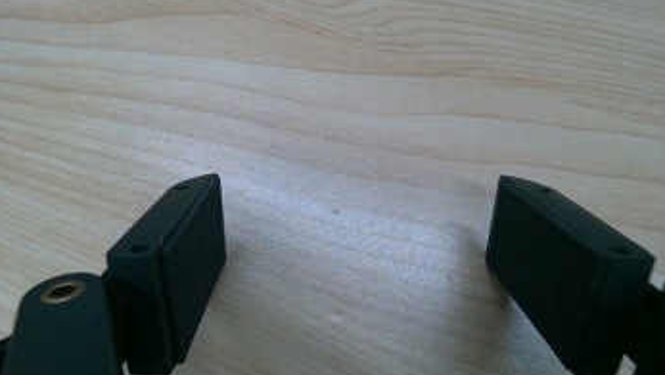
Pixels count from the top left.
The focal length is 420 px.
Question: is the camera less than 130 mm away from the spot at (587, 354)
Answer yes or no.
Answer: yes

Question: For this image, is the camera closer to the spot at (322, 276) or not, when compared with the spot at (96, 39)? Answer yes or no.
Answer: yes

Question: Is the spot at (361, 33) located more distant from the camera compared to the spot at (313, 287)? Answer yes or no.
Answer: yes

